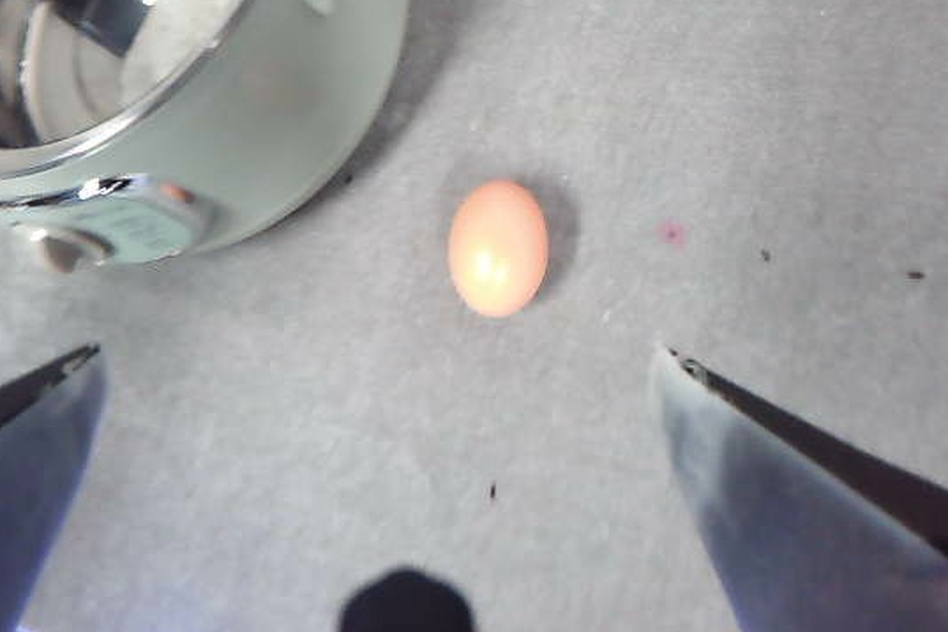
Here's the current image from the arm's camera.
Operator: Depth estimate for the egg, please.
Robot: 13.0 inches
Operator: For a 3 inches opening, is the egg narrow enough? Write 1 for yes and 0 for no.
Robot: 1
